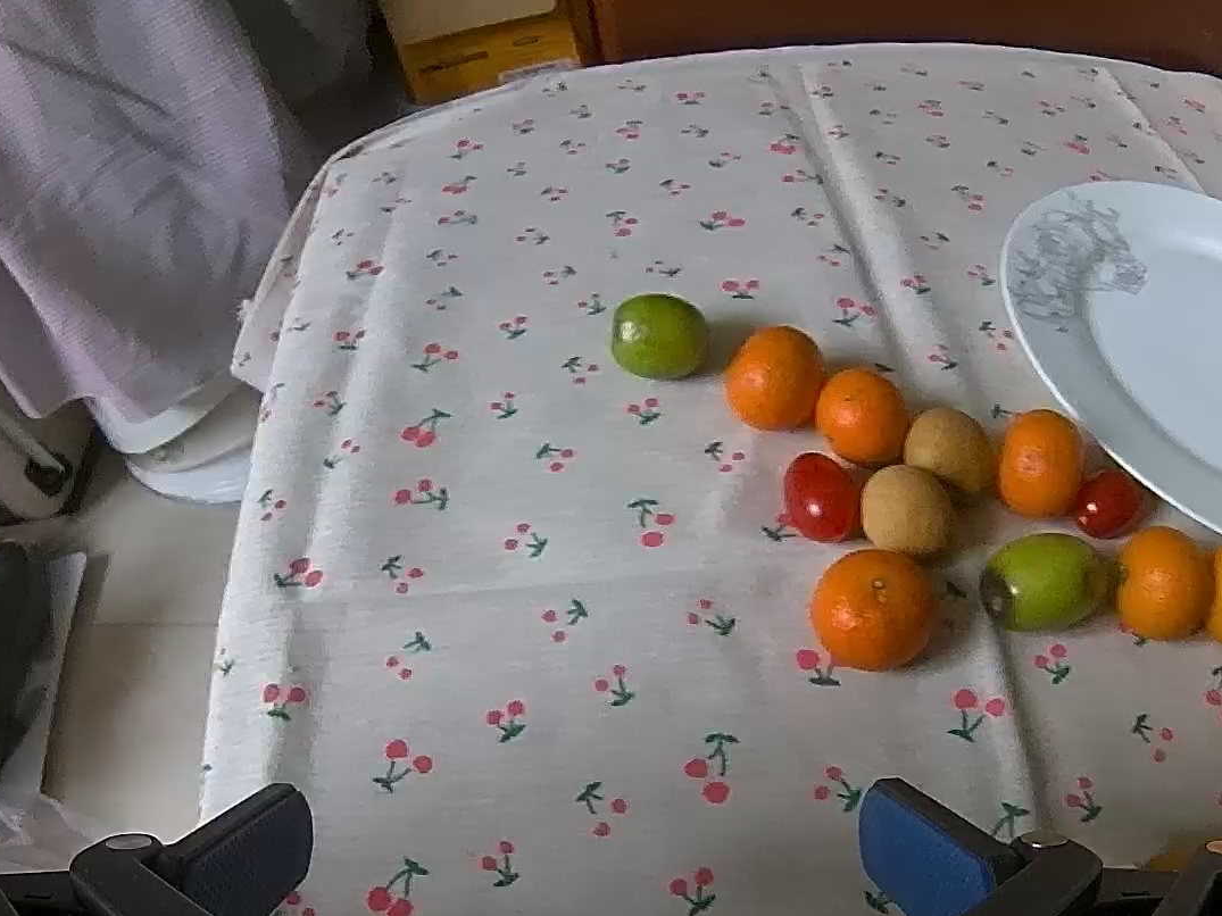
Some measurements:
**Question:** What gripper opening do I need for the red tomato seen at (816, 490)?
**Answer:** 2.1 cm

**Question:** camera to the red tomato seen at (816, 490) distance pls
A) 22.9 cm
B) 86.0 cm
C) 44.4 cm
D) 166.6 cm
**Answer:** A) 22.9 cm

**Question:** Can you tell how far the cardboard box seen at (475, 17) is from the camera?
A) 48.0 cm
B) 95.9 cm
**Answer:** A) 48.0 cm

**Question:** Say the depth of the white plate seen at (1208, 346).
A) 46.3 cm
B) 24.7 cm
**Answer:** B) 24.7 cm

